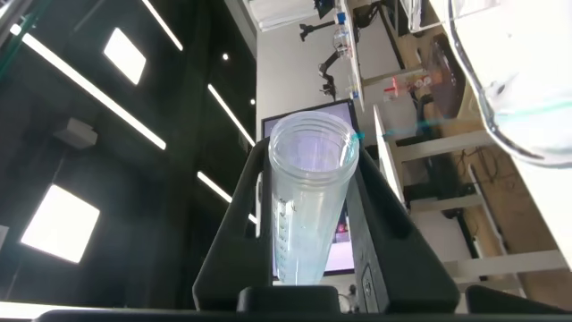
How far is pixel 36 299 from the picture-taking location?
293.2 centimetres

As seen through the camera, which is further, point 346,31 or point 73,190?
point 73,190

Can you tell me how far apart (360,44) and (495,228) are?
3095mm

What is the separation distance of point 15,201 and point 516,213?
4332 millimetres

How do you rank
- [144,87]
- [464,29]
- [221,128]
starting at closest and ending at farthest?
[464,29] < [144,87] < [221,128]

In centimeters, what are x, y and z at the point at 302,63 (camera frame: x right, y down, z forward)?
(31.7, -139.5, 418.8)

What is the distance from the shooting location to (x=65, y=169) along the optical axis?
3.331 m

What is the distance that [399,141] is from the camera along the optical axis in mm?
3223

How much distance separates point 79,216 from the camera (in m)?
3.350

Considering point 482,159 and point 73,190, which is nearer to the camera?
point 482,159

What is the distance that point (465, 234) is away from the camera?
8.839ft

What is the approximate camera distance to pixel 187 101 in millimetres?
4993

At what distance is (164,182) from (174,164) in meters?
0.342

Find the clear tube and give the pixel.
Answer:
[308,210]

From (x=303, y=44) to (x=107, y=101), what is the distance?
9.408 feet

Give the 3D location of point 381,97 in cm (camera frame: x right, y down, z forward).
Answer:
(127.8, -80.2, 366.5)

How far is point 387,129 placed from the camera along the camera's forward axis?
3.403 meters

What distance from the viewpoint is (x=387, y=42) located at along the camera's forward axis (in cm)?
408.6
